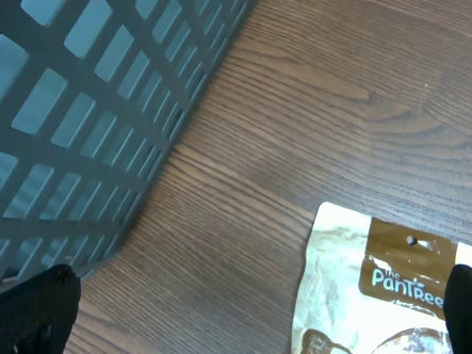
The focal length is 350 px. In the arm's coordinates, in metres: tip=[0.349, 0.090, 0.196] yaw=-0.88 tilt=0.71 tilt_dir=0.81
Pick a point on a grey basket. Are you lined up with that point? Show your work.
Grey basket: pixel (68, 57)
Spot straight below the gripper: (278, 263)
Offset right in the image ≈ -0.078 m
Offset up in the image ≈ 0.084 m
Image right, in the arm's axes = (cos(yaw), sin(yaw)) = (cos(-0.88), sin(-0.88)) = (0.637, -0.771)
Image up, in the arm's axes = (-sin(yaw), cos(yaw)) = (0.771, 0.637)
Move = offset right × image right + offset up × image up = -0.078 × (0.637, -0.771) + 0.084 × (0.771, 0.637) = (0.015, 0.114) m
Target = tip + move = (0.349, 0.090) + (0.015, 0.114) = (0.364, 0.204) m
Length of the move = √(0.015² + 0.114²) = 0.115 m
Lined up (within 0.02 m)? 0.115 ≥ 0.02, so no
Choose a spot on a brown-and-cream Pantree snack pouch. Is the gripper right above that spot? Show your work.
Brown-and-cream Pantree snack pouch: pixel (380, 263)
Spot straight below the gripper: (278, 263)
Offset right in the image ≈ 0.080 m
Offset up in the image ≈ 0.000 m
Image right, in the arm's axes = (cos(yaw), sin(yaw)) = (cos(-0.88), sin(-0.88)) = (0.637, -0.771)
Image up, in the arm's axes = (-sin(yaw), cos(yaw)) = (0.771, 0.637)
Move = offset right × image right + offset up × image up = 0.080 × (0.637, -0.771) + 0.000 × (0.771, 0.637) = (0.051, -0.062) m
Target = tip + move = (0.349, 0.090) + (0.051, -0.062) = (0.400, 0.028) m
Length of the move = √(0.051² + (-0.062)²) = 0.080 m
Lined up (within 0.02 m)? 0.080 ≥ 0.02, so no
